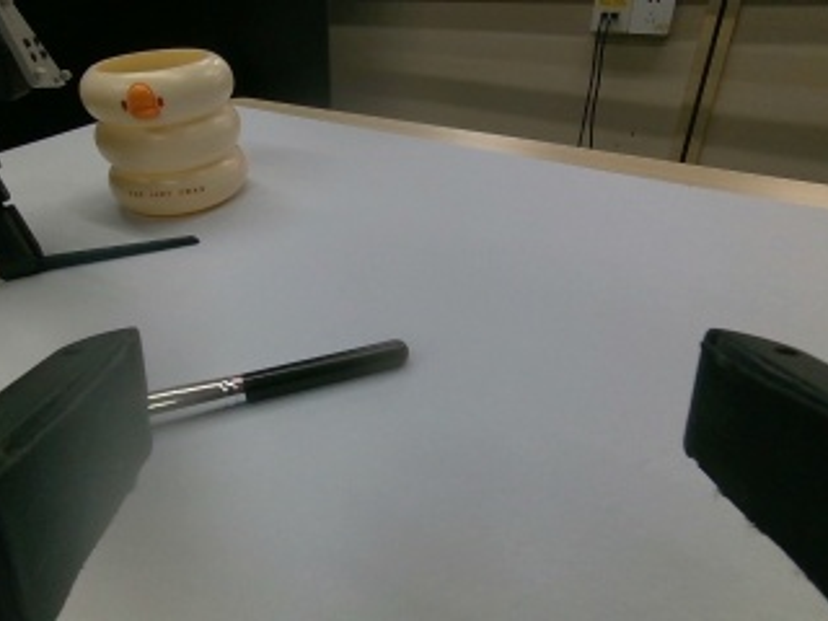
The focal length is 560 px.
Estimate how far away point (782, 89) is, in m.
1.187
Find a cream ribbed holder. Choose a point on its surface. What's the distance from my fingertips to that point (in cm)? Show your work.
Where the fingertips would meet: pixel (411, 352), depth ≈ 11.2 cm
Cream ribbed holder: pixel (156, 94), depth ≈ 34.8 cm
Forward = object depth - fingertip depth = 34.8 - 11.2 = 23.6 cm
Right of the fingertips ≈ -13.9 cm
Down from the fingertips ≈ -14.3 cm
Distance = √(forward² + right² + down²) = √(23.6² + (-13.9)² + (-14.3)²) = 30.9 cm
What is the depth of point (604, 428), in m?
0.215
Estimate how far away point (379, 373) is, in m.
0.250
